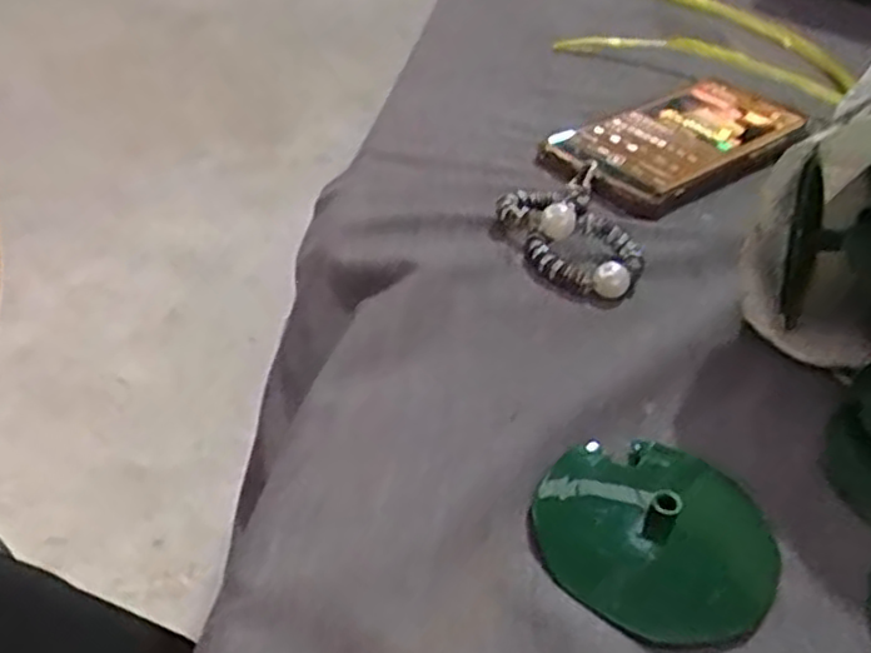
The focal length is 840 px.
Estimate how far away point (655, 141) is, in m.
0.470
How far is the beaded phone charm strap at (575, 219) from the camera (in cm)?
38.4
